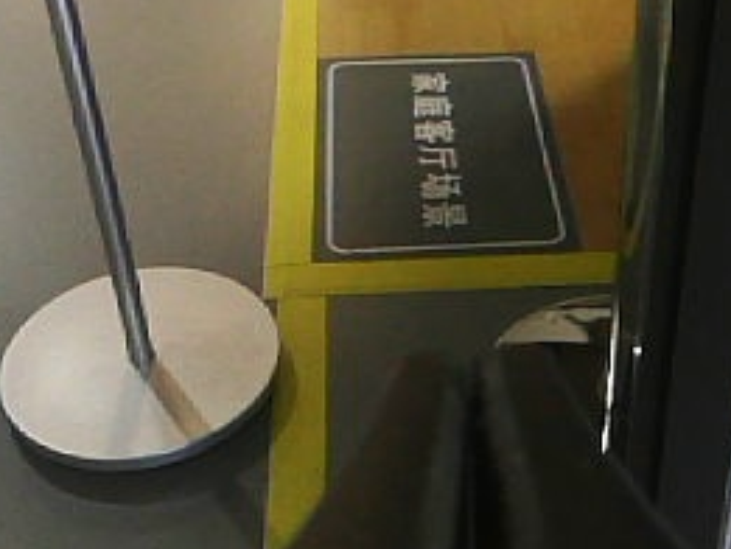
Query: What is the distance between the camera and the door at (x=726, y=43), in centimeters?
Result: 44.7 centimeters.
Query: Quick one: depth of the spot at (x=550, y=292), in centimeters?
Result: 152.6 centimeters.
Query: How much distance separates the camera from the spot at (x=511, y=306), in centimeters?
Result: 151.0 centimeters.
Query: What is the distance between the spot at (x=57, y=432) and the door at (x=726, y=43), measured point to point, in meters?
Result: 1.013 meters.
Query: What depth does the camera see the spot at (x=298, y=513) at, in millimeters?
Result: 1305 millimeters.
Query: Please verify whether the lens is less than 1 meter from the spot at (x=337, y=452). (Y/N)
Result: N.
